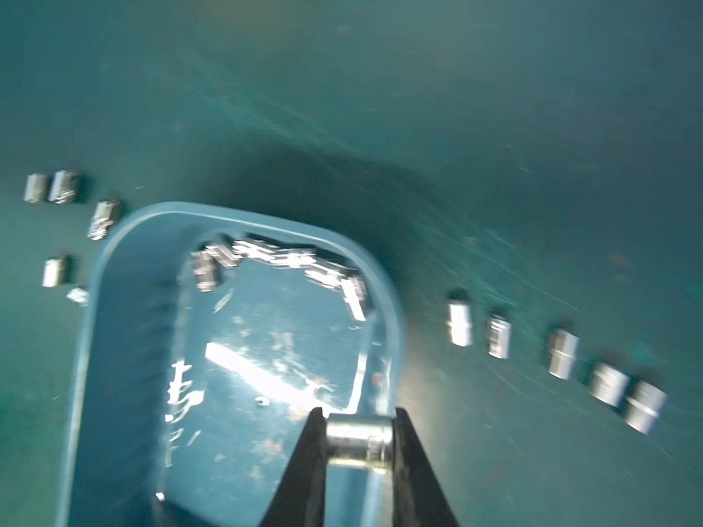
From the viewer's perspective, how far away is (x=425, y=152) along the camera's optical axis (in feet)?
0.686

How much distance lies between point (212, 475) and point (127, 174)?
0.209 m

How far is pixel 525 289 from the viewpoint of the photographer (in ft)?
0.682

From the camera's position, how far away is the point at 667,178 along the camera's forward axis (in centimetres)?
19.9

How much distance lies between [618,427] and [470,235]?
0.469 feet

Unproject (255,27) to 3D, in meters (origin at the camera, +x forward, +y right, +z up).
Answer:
(0.214, -0.066, 0.150)

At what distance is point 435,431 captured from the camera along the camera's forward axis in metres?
0.217

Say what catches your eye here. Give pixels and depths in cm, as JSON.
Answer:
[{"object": "storage box", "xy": [118, 253], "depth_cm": 16.7}]

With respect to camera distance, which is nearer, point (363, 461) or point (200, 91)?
point (363, 461)

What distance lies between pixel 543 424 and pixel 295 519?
0.668 feet

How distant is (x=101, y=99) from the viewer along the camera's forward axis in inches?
8.87

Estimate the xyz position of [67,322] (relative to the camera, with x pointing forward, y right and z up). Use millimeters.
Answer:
(235, -211, -41)

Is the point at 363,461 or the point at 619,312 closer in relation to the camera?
the point at 363,461

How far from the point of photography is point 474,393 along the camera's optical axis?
213mm

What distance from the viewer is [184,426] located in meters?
0.230

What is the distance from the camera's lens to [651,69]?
0.197 m

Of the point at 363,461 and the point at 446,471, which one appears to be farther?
the point at 446,471

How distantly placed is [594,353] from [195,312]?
0.858ft
